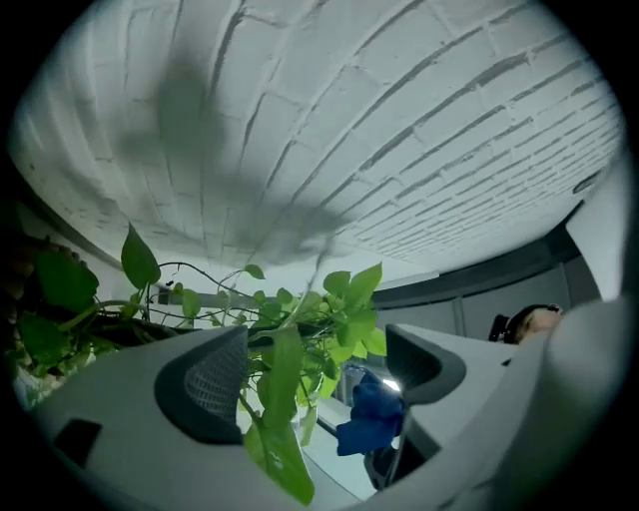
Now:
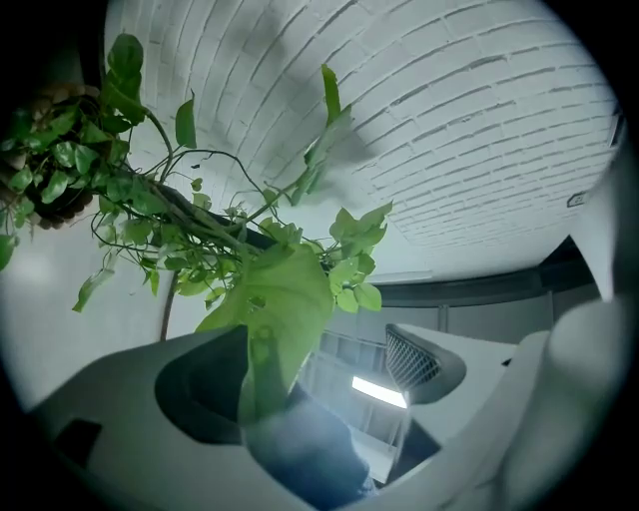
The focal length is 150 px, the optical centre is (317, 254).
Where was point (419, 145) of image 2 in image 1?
[405, 199]
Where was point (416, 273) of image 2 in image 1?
[423, 275]
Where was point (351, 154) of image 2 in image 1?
[325, 224]
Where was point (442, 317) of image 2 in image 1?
[457, 308]
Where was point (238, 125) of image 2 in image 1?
[190, 225]
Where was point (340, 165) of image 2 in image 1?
[316, 234]
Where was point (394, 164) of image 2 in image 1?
[378, 220]
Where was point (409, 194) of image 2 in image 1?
[400, 236]
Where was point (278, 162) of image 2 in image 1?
[249, 243]
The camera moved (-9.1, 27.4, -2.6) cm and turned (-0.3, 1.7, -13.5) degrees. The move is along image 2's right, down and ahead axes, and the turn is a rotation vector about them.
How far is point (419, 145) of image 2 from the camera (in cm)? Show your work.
In image 1: (405, 199)
Lens distortion: too large to triangulate
Depth by eye: about 37.6 cm
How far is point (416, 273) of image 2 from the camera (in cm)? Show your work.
In image 1: (423, 275)
Lens distortion: too large to triangulate
Depth by eye: about 156.3 cm
